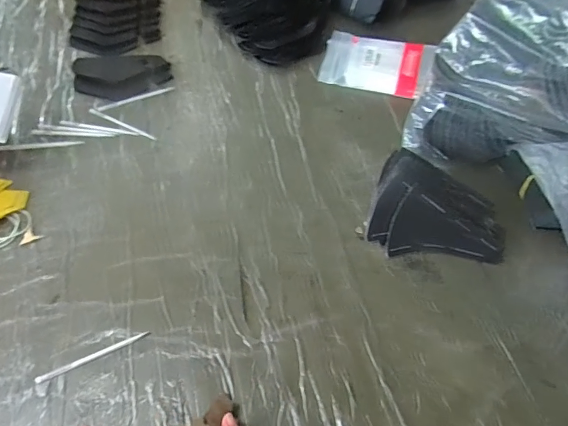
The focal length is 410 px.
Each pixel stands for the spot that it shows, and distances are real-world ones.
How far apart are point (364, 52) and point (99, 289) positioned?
19.71 inches

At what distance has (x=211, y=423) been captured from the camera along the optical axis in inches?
14.04

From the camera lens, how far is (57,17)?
0.663m

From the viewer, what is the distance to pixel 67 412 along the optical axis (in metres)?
0.361

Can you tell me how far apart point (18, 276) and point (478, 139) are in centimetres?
55.5

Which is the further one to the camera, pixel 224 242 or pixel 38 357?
pixel 224 242

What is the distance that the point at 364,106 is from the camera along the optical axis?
0.607 meters

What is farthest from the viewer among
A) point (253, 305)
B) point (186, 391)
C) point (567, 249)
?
point (567, 249)

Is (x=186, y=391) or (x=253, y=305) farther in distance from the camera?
(x=253, y=305)

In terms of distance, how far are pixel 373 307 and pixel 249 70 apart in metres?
0.399

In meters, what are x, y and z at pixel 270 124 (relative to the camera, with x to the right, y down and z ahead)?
(-0.020, -0.124, 0.575)

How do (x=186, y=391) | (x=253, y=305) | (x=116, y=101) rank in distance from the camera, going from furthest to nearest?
(x=116, y=101) → (x=253, y=305) → (x=186, y=391)

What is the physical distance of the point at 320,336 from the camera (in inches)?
16.54

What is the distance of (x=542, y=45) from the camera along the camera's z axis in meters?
0.433

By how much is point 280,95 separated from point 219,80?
9.7 centimetres

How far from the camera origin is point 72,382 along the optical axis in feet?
1.234

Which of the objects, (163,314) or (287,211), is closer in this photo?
(163,314)

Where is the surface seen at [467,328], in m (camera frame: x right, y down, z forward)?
(0.187, 0.118, 0.437)

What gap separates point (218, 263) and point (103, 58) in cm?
40.3

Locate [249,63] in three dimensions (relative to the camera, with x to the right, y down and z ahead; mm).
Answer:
(-56, -233, 639)

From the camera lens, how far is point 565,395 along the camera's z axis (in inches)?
16.05

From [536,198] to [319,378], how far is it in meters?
0.324

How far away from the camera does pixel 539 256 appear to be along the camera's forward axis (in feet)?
1.580
